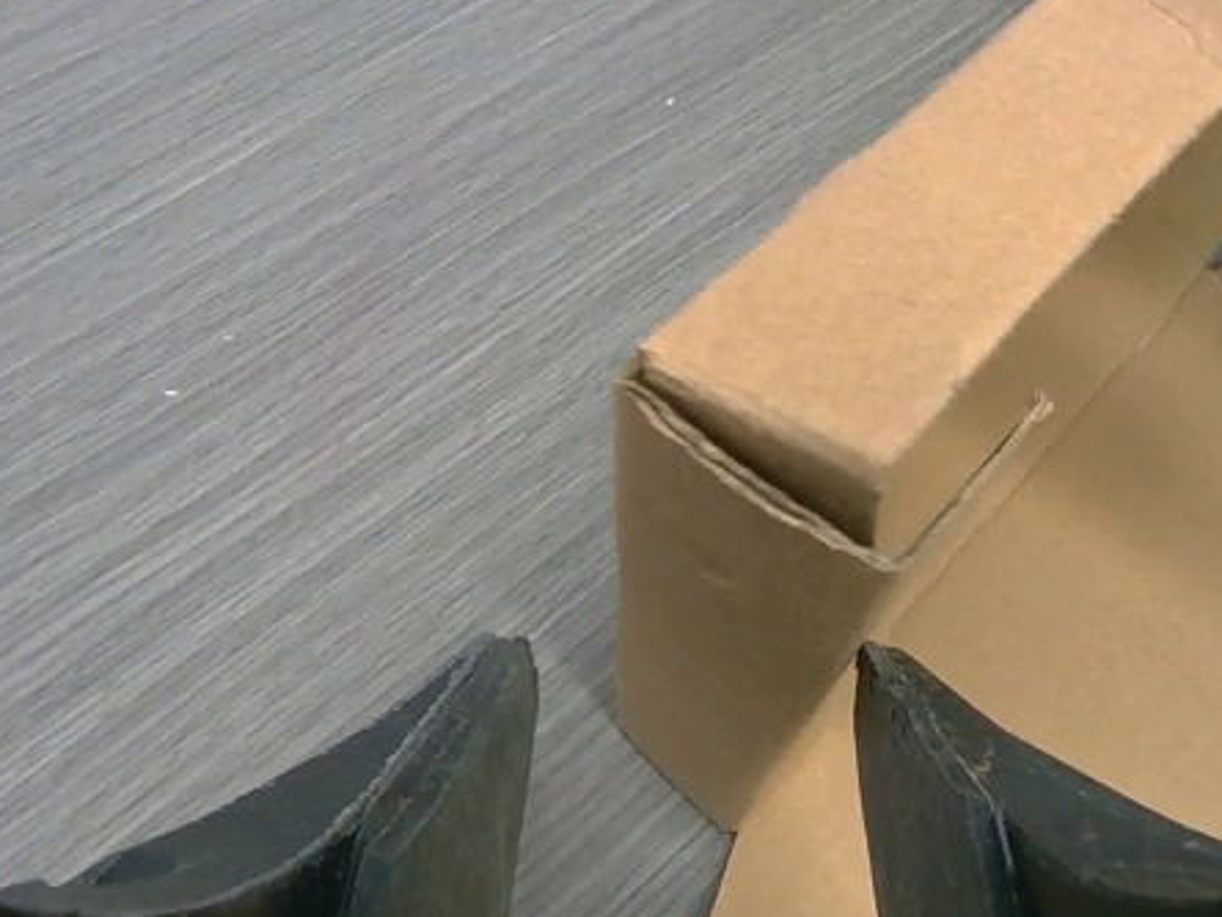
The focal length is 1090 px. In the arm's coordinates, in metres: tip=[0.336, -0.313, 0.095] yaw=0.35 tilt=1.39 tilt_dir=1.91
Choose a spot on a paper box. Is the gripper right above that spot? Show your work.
Paper box: at (854, 342)
Where the gripper would land: (693, 672)
Gap right in the picture ≈ 0.014 m
Gap up in the picture ≈ 0.012 m
Picture right, in the arm's axes = (cos(yaw), sin(yaw)) = (cos(0.35), sin(0.35)) = (0.939, 0.343)
Picture up, in the arm's axes = (-sin(yaw), cos(yaw)) = (-0.343, 0.939)
Move = gap right × picture right + gap up × picture up = 0.014 × (0.939, 0.343) + 0.012 × (-0.343, 0.939) = (0.009, 0.016) m
Target = tip + move = (0.336, -0.313) + (0.009, 0.016) = (0.345, -0.297) m
Length of the move = √(0.009² + 0.016²) = 0.018 m
Lined up (within 0.02 m)? 0.018 < 0.02, so yes
